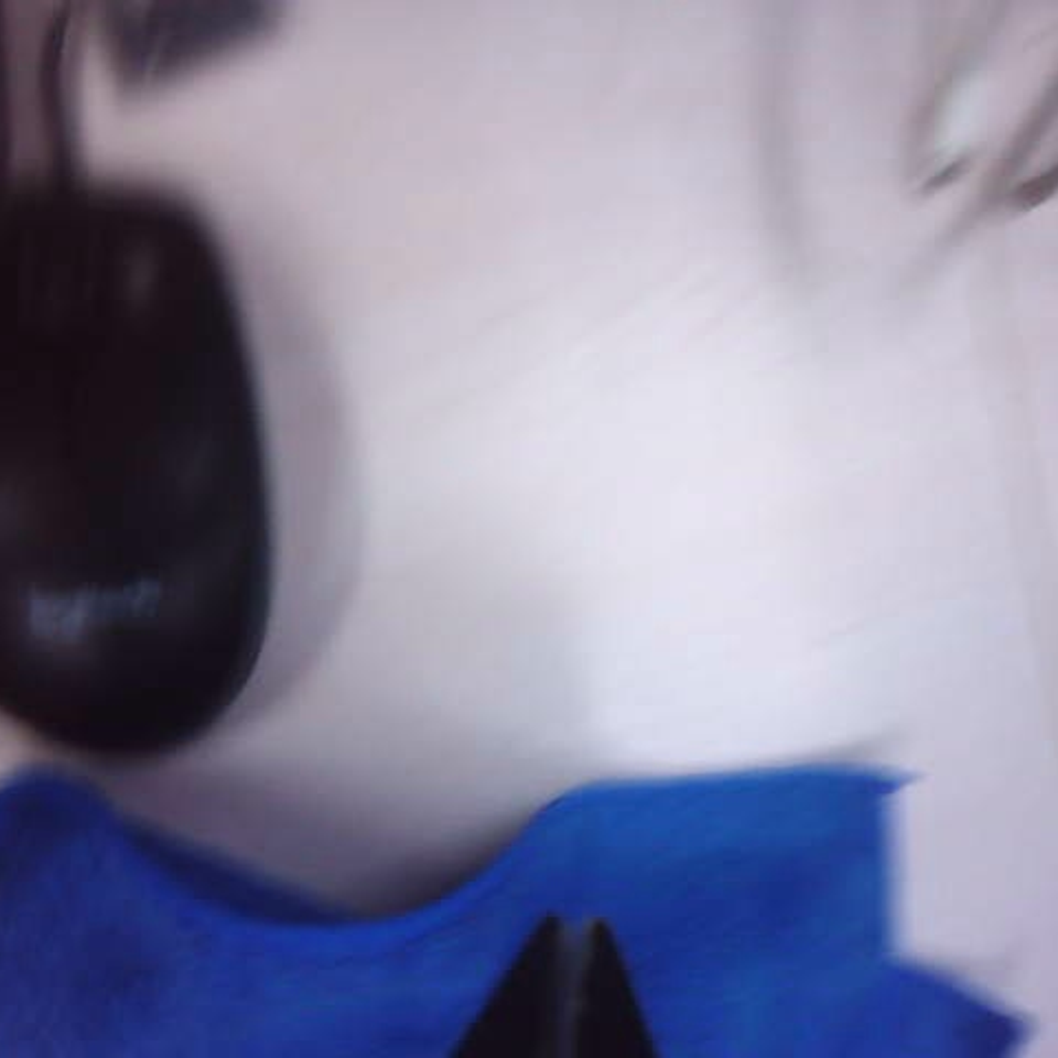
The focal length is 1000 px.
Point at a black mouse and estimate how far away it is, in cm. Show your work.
Pixel: (102, 488)
Edges: (108, 190), (108, 750)
Apparent size = 750 - 190 = 560 px
Actual size ≈ 10.3 cm
Distance = focal length · actual size / apparent size = 1000 · 10.3 / 560 = 18.4 cm
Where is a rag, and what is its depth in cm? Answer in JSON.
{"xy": [719, 904], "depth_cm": 23.7}
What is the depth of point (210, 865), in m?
0.208
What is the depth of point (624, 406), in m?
0.242
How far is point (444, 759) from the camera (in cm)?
22.5
